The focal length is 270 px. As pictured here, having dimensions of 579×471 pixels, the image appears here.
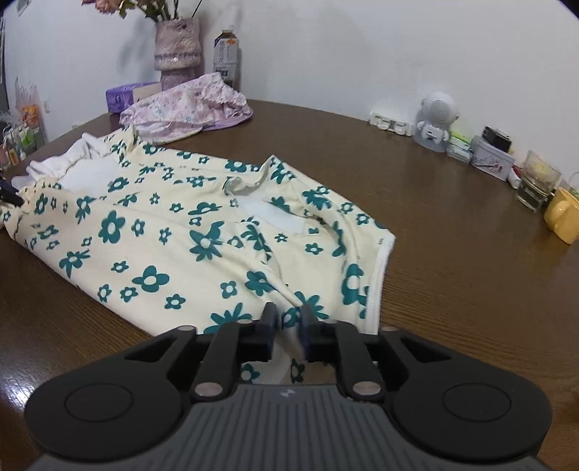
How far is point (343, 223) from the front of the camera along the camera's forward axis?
22.5 centimetres

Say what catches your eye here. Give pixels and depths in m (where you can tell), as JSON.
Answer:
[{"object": "glass", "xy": [537, 179]}, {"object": "round brown wooden table", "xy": [452, 253], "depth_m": 0.254}, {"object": "tin", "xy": [492, 161], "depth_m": 0.452}, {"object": "yellow mug", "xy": [562, 215]}, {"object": "white figurine", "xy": [436, 120], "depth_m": 0.474}]

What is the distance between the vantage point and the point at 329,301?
0.611ft

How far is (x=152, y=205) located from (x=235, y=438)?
0.262m

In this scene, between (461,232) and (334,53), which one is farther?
(334,53)

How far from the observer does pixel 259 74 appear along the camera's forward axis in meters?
0.607

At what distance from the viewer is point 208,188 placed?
0.911 ft

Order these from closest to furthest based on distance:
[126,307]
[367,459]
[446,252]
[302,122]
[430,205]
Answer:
[367,459], [126,307], [446,252], [430,205], [302,122]

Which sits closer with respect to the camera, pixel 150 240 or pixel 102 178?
pixel 150 240

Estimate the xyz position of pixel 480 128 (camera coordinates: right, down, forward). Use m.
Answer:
(0.455, -0.280, 0.482)

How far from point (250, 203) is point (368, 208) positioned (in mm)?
132

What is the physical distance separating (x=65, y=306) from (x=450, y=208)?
44.7 centimetres

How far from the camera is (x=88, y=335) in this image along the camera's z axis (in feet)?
0.488

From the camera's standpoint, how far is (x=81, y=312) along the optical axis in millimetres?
160

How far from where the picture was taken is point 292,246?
0.750 ft

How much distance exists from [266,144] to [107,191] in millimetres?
248

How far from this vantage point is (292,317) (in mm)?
145

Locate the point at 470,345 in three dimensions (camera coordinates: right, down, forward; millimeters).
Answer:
(148, 80, 173)
